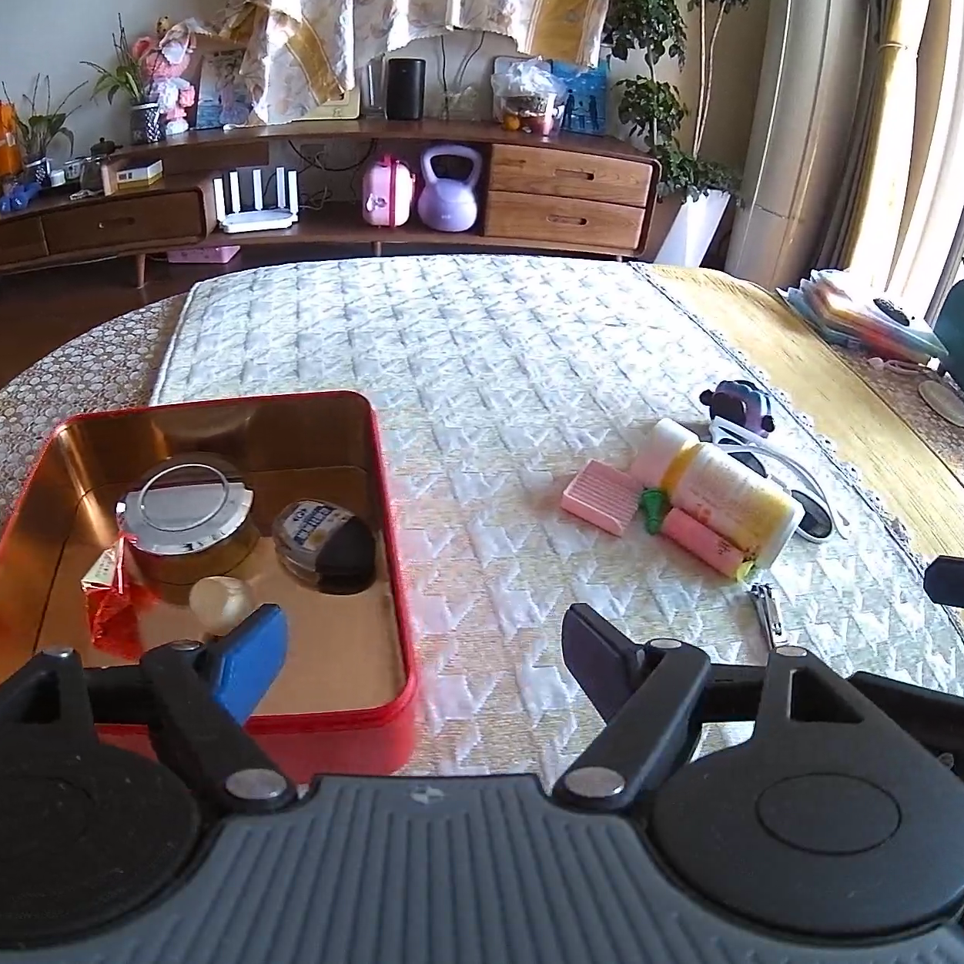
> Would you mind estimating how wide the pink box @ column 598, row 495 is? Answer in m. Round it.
0.04 meters
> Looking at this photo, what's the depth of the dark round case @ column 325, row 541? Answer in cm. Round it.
27 centimeters
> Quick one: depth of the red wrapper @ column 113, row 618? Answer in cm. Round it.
25 centimeters
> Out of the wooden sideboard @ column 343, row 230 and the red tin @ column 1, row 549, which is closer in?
the red tin
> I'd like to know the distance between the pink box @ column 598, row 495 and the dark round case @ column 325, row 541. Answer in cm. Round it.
16 centimeters
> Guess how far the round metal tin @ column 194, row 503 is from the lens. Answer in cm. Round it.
28 centimeters
